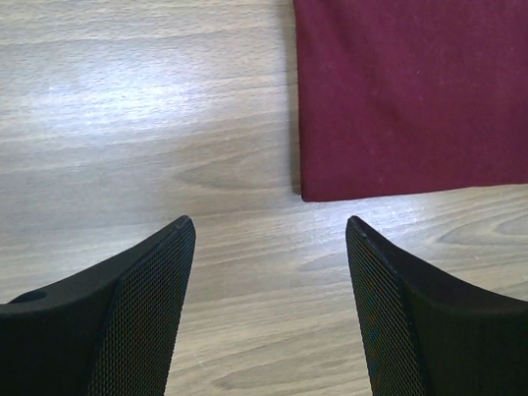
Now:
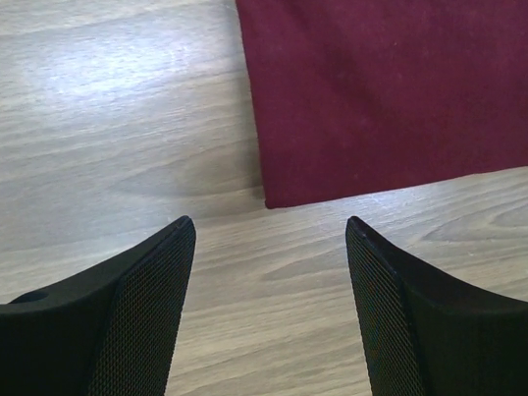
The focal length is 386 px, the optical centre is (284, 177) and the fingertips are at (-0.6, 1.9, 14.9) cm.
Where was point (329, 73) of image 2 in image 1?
[365, 90]
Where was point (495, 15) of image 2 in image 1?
[496, 57]
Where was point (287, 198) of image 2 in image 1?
[325, 194]
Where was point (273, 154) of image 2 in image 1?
[314, 155]
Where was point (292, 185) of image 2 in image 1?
[328, 183]
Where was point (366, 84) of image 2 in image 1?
[393, 102]
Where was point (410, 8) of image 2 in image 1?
[431, 45]
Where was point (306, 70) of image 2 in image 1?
[348, 85]
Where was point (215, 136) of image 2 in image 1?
[270, 137]
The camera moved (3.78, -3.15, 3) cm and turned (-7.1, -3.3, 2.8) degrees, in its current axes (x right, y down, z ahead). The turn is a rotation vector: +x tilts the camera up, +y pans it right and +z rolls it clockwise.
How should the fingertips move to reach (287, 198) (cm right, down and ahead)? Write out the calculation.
In image 1: (325, 194)
Lens distortion: small
Corrected for the turn = (325, 194) rotated by (7.1, 3.3, -2.8) degrees = (347, 143)
Shift in x = 347 − 287 = 60 px
Pixels from centre = 347 − 284 = 63 px
Depth = (focal length × move right − pixels from centre × move ahead) / shift = (386 × 3.78 − 63 × 3) / 60 = (1459.08 − 189) / 60 = 1270.08 / 60 = 21.2 cm
Right of the camera = (x − centre x) × depth / focal length = (287 − 284) × 21.2 / 386 = 0.2 cm
Down from the camera = (y − centre y) × depth / focal length = (198 − 177) × 21.2 / 386 = 1.2 cm
From the fingertips = (right, down, depth) − fingertips = (0.2, 1.2, 21.2) − (-0.6, 1.9, 14.9) = (0.8, -0.7, 6.3) cm
Would the fingertips close on that exact spot? no
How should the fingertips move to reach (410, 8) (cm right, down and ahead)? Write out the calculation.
In image 1: (431, 45)
Lens distortion: small
Corrected for the turn = (431, 45) rotated by (7.1, 3.3, -2.8) degrees = (458, -24)
Shift in x = 458 − 410 = 48 px
Pixels from centre = 458 − 284 = 174 px
Depth = (focal length × move right − pixels from centre × move ahead) / shift = (386 × 3.78 − 174 × 3) / 48 = (1459.08 − 522) / 48 = 937.08 / 48 = 19.5 cm
Right of the camera = (x − centre x) × depth / focal length = (410 − 284) × 19.5 / 386 = 6.4 cm
Down from the camera = (y − centre y) × depth / focal length = (8 − 177) × 19.5 / 386 = -8.5 cm
From the fingertips = (right, down, depth) − fingertips = (6.4, -8.5, 19.5) − (-0.6, 1.9, 14.9) = (7.0, -10.4, 4.6) cm
Would the fingertips close on that exact spot? no
